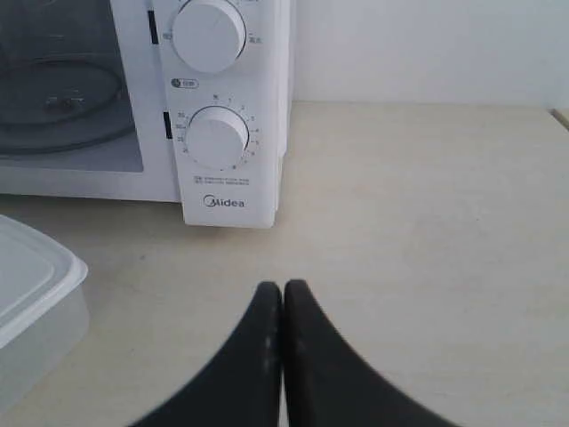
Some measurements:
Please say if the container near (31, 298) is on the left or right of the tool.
left
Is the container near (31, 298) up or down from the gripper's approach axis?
down
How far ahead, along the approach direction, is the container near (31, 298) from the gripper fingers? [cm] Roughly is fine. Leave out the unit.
13
